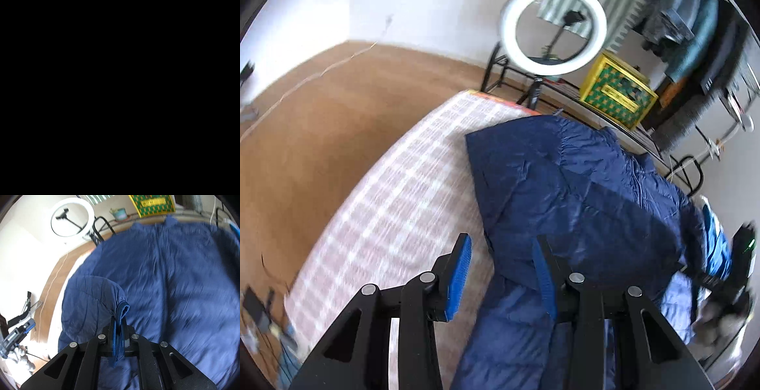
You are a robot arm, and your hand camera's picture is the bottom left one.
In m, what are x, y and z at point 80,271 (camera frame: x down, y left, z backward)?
(-0.098, 0.158, -0.351)

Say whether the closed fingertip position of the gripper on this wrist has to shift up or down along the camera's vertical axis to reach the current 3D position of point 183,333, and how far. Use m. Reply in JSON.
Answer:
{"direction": "down", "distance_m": 0.022}

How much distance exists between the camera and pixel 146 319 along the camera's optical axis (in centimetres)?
15.1

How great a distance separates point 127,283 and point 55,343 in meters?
0.389

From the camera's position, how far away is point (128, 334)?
7.9 centimetres

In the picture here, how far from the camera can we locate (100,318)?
195 mm

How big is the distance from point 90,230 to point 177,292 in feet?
1.638

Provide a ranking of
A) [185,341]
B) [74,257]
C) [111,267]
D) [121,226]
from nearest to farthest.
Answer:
[185,341], [111,267], [121,226], [74,257]

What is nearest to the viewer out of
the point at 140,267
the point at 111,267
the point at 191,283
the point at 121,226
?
the point at 191,283

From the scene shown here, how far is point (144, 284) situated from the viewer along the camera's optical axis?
0.189 m

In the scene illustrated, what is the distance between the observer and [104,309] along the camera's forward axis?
198mm

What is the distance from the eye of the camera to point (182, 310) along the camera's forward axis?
4.89 inches

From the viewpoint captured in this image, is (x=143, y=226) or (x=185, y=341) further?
(x=143, y=226)

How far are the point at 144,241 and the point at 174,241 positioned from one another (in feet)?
0.328

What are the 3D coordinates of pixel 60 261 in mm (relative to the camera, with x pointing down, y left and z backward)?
(-814, 1446, -1878)

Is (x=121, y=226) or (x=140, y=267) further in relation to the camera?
(x=121, y=226)

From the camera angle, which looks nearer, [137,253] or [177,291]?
[177,291]

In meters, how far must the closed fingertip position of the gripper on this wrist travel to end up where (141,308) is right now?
0.056

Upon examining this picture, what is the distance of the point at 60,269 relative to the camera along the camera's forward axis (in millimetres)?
1596

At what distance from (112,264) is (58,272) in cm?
180.2

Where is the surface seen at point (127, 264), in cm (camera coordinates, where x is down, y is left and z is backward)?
(-8.3, -2.4, -24.2)

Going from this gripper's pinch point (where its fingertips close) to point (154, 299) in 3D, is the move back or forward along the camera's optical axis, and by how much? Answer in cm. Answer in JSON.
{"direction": "forward", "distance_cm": 3.5}

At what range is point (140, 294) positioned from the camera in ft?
0.591

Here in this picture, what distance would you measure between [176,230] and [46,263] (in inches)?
110.35

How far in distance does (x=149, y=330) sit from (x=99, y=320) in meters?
0.108

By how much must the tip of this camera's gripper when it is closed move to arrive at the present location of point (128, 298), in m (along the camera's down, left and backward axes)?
(-0.029, -0.019, -0.060)

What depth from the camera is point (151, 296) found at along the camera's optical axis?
170 millimetres
